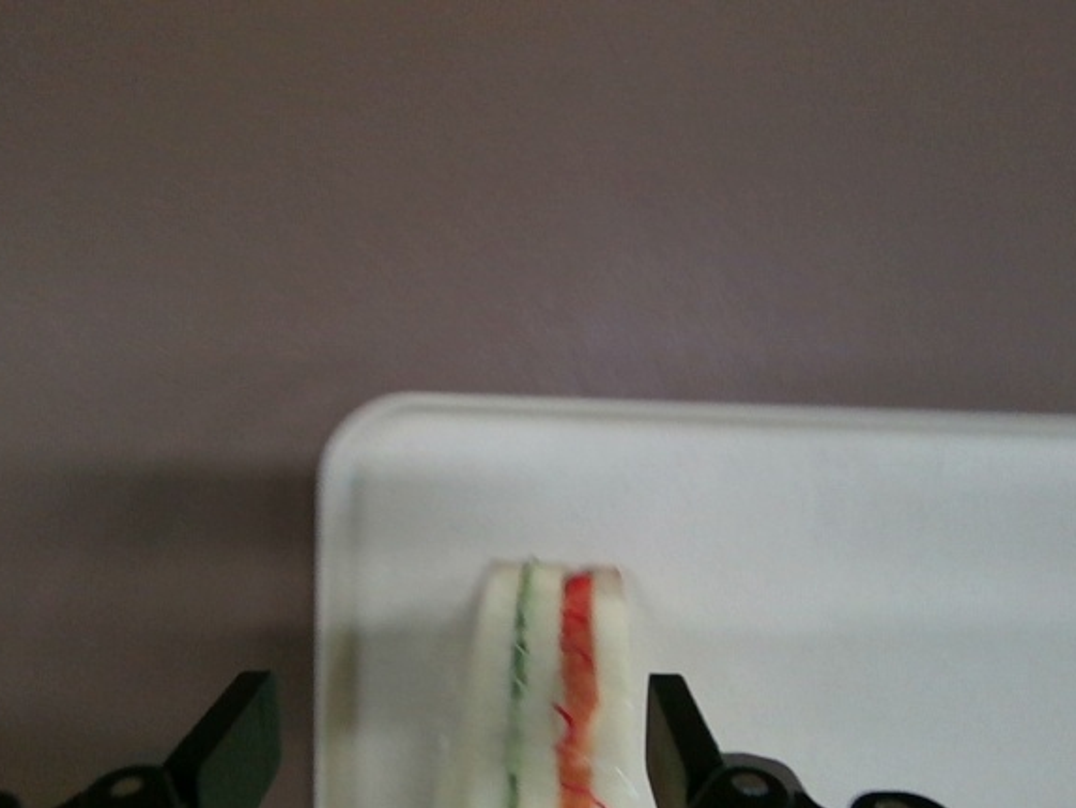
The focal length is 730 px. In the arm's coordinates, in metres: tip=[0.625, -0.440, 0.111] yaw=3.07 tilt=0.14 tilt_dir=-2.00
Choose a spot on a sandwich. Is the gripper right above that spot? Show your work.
Sandwich: pixel (543, 745)
Going straight down, the gripper lands at: (472, 592)
Offset right in the image ≈ 0.022 m
Offset up in the image ≈ -0.036 m
Image right, in the arm's axes = (cos(yaw), sin(yaw)) = (cos(3.07), sin(3.07)) = (-0.997, 0.072)
Image up, in the arm's axes = (-sin(yaw), cos(yaw)) = (-0.072, -0.997)
Move = offset right × image right + offset up × image up = 0.022 × (-0.997, 0.072) + (-0.036) × (-0.072, -0.997) = (-0.019, 0.037) m
Goal = tip + move = (0.625, -0.440) + (-0.019, 0.037) = (0.606, -0.403) m
Distance to move = √((-0.019)² + 0.037²) = 0.042 m
Lined up (within 0.02 m)? 0.042 ≥ 0.02, so no
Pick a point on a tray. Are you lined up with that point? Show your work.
Tray: pixel (855, 545)
Going straight down, the gripper lands at: (472, 592)
Offset right in the image ≈ 0.147 m
Offset up in the image ≈ 0.015 m
Image right, in the arm's axes = (cos(yaw), sin(yaw)) = (cos(3.07), sin(3.07)) = (-0.997, 0.072)
Image up, in the arm's axes = (-sin(yaw), cos(yaw)) = (-0.072, -0.997)
Move = offset right × image right + offset up × image up = 0.147 × (-0.997, 0.072) + 0.015 × (-0.072, -0.997) = (-0.148, -0.004) m
Goal = tip + move = (0.625, -0.440) + (-0.148, -0.004) = (0.477, -0.444) m
Distance to move = √((-0.148)² + (-0.004)²) = 0.148 m
Lined up (within 0.02 m)? 0.148 ≥ 0.02, so no
